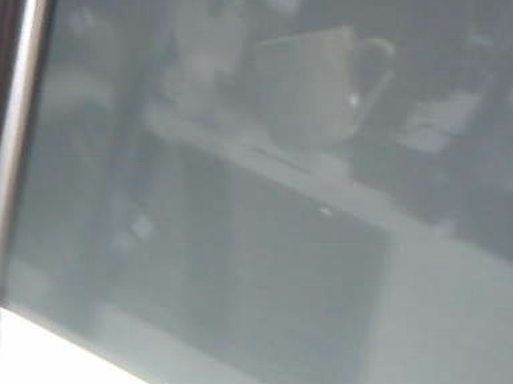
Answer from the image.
### Tell me the width of the mug @ <316, 91> in the real world. Give it in cm. Reply in plain English.
It's about 6.3 centimetres across.

